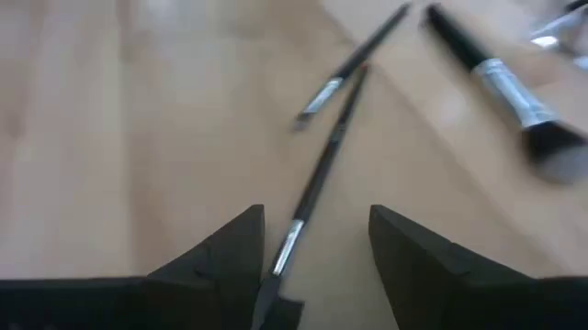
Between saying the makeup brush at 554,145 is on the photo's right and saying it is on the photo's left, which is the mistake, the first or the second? the second
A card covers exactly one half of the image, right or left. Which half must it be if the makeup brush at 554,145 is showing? left
